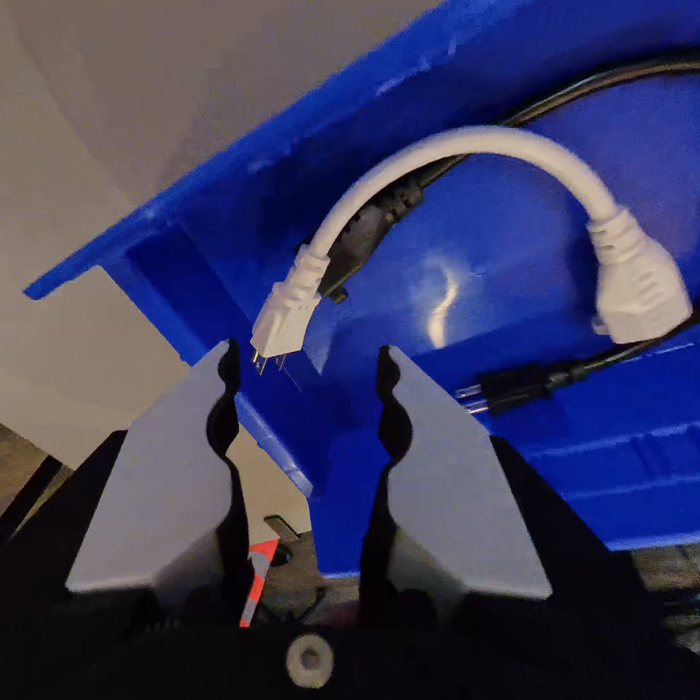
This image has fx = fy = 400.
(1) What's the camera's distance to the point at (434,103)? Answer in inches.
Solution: 7.0 inches
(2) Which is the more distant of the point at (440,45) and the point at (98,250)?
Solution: The point at (98,250)
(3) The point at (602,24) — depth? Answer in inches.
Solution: 6.5 inches
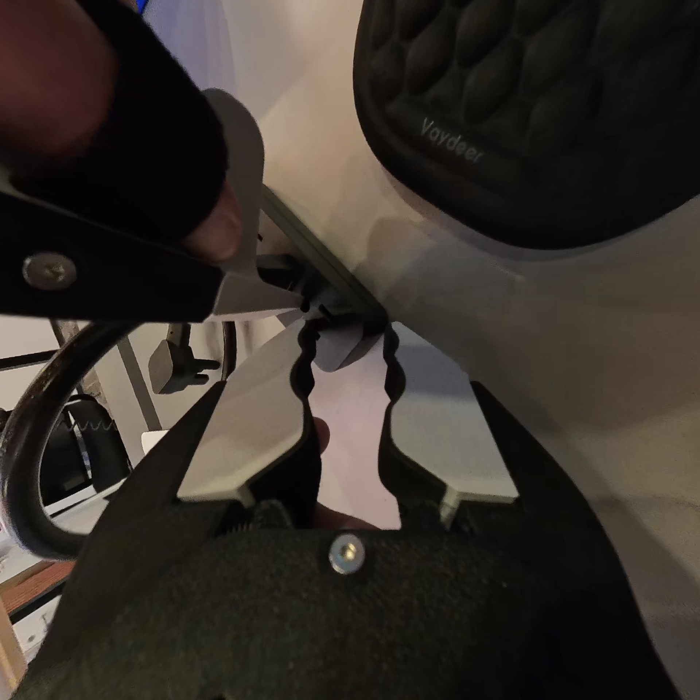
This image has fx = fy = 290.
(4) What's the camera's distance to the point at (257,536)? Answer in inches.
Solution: 2.0 inches
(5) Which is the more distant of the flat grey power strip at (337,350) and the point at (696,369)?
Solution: The flat grey power strip at (337,350)
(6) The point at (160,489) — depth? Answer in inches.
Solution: 2.5 inches
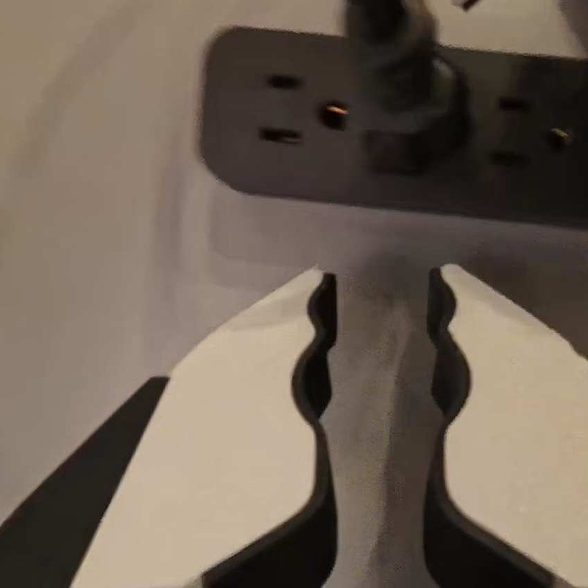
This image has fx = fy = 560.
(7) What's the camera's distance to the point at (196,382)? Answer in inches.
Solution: 3.7 inches
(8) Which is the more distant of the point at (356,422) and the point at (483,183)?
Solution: The point at (356,422)
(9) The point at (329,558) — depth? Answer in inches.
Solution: 2.9 inches
